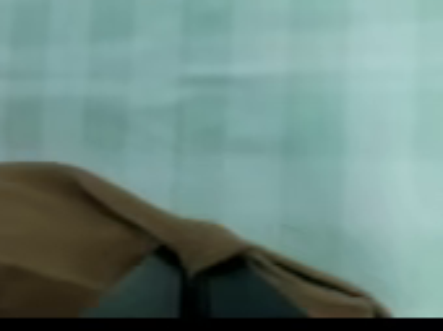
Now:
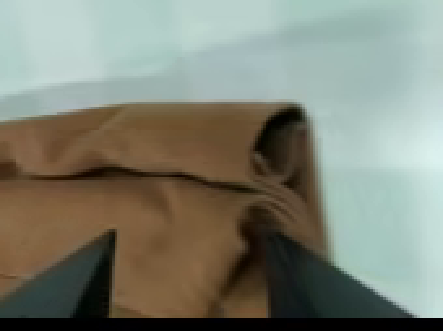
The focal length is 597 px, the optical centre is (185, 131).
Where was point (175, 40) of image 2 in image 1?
[343, 129]
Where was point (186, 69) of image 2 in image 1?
[345, 148]
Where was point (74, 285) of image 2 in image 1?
on the gripper
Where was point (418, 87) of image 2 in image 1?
out of view
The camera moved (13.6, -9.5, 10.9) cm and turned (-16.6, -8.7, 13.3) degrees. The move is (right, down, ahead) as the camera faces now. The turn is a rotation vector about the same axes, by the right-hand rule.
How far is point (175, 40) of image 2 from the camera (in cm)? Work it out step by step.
Match in image 1: (343, 129)
Lens distortion: small
Corrected for the turn = (343, 129) rotated by (16.6, 8.7, -13.3) degrees = (430, -106)
Parallax in x = 430 - 175 = 255 px
Pixels from centre = 430 - 185 = 245 px
Depth = (focal length · move right - pixels from centre · move ahead) / parallax = (597 · 13.6 - 245 · 10.9) / 255 = (8119.2 - 2670.5) / 255 = 5448.7 / 255 = 21.4 cm
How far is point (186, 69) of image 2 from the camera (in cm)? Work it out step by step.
Match in image 1: (345, 148)
Lens distortion: small
Corrected for the turn = (345, 148) rotated by (16.6, 8.7, -13.3) degrees = (435, -85)
Parallax in x = 435 - 186 = 249 px
Pixels from centre = 435 - 185 = 250 px
Depth = (focal length · move right - pixels from centre · move ahead) / parallax = (597 · 13.6 - 250 · 10.9) / 249 = (8119.2 - 2725) / 249 = 5394.2 / 249 = 21.7 cm
